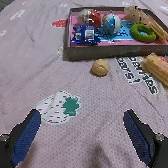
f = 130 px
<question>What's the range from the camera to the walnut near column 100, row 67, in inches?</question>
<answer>9.8</answer>
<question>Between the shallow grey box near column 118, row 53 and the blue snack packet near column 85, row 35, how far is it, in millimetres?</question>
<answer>93</answer>
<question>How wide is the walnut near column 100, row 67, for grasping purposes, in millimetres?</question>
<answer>36</answer>
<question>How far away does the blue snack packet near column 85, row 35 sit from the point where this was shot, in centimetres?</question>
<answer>30.6</answer>
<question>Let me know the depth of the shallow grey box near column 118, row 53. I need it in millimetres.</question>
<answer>289</answer>
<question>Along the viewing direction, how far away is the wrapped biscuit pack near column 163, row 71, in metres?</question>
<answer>0.216</answer>
